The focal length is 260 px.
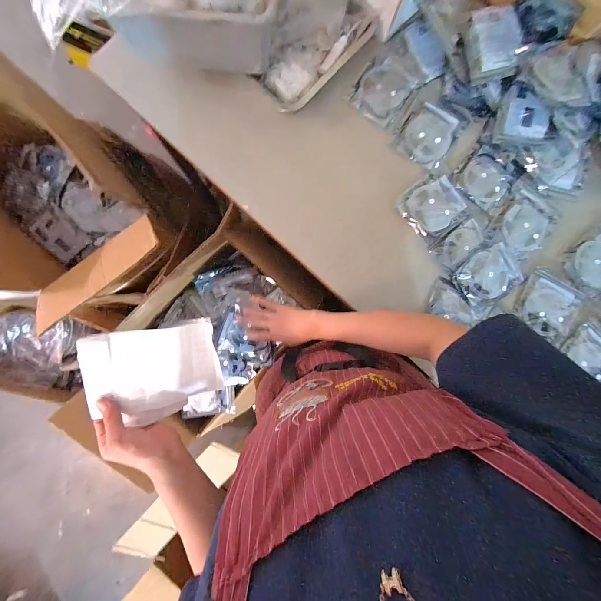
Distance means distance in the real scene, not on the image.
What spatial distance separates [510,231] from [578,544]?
600 mm

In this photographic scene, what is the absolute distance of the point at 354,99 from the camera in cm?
57.2

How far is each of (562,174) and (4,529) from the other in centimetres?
271.8

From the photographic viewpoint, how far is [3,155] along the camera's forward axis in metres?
0.707

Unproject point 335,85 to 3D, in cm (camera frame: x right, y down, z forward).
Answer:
(7.6, -46.8, 56.8)

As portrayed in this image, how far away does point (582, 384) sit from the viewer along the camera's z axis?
0.750 ft

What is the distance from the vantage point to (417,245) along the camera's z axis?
22.05 inches

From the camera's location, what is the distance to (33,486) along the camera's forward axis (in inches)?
55.18

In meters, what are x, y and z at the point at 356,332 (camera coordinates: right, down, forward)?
(0.105, 0.061, 0.492)

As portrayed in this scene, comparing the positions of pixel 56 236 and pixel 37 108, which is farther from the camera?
pixel 56 236

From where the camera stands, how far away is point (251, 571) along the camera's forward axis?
187 mm

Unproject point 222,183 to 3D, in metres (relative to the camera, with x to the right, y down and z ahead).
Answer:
(-0.202, -0.303, 0.673)

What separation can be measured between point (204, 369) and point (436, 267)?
19.62 inches

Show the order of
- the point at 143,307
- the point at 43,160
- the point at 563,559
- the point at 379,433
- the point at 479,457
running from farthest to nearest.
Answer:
the point at 43,160
the point at 143,307
the point at 379,433
the point at 479,457
the point at 563,559

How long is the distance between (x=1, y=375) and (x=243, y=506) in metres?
1.210

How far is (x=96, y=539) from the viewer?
130.8 centimetres

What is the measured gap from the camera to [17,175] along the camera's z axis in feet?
2.416

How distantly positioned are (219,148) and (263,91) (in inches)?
6.25

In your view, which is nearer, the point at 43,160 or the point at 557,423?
the point at 557,423

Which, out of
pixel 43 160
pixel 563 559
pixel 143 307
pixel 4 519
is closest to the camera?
pixel 563 559

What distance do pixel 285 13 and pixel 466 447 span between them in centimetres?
76.4

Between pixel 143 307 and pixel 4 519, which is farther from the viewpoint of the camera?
pixel 4 519

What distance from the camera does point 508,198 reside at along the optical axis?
1.870ft
